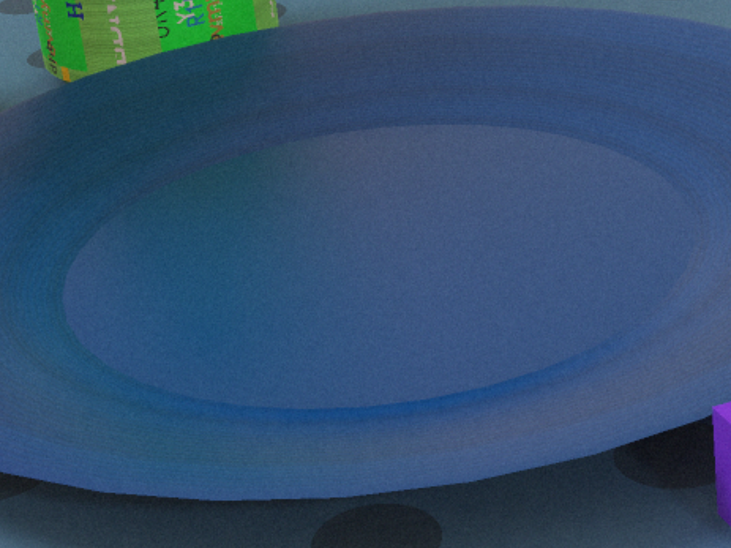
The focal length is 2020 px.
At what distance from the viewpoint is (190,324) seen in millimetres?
419

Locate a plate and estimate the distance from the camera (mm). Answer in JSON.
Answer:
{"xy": [378, 253], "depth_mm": 439}

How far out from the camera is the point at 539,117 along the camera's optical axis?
0.494 metres

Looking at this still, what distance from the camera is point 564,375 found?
377 millimetres

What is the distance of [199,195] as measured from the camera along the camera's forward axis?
0.479 metres

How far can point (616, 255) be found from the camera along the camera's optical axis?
0.426m

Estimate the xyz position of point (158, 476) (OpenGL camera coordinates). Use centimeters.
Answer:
(-3.5, -3.4, -34.4)

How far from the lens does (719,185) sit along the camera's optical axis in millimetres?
445

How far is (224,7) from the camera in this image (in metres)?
0.544

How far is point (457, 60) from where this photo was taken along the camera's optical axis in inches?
20.43
